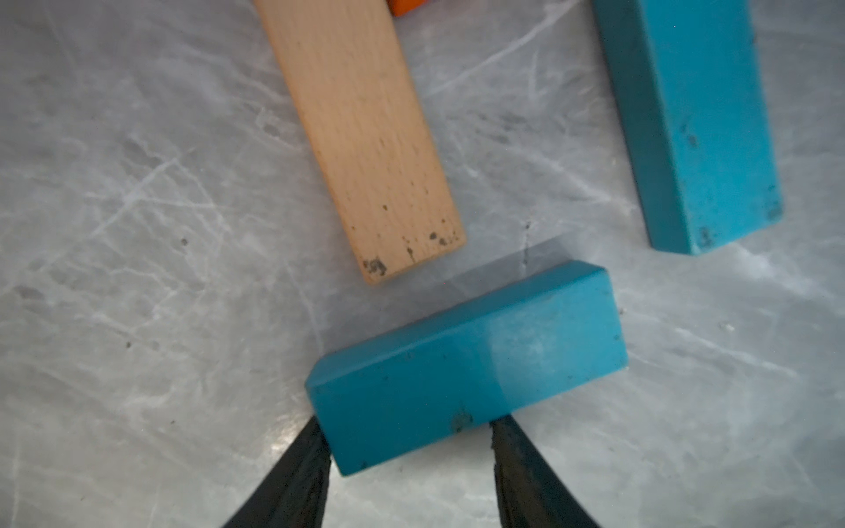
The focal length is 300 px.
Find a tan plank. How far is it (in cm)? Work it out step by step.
Location: (332, 39)
Edges: (311, 143), (418, 101)
Apparent span = sqrt((418 - 311)^2 + (143 - 101)^2) = 115 px
Real span ≈ 2.9 cm
Distance = focal length * real span / apparent span = 300 * 2.9 / 115 = 7.6 cm
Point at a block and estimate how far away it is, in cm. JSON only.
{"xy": [517, 345], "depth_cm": 8.3}
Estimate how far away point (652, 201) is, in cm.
9.1
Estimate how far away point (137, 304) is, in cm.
9.1
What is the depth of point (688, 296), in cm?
10.3
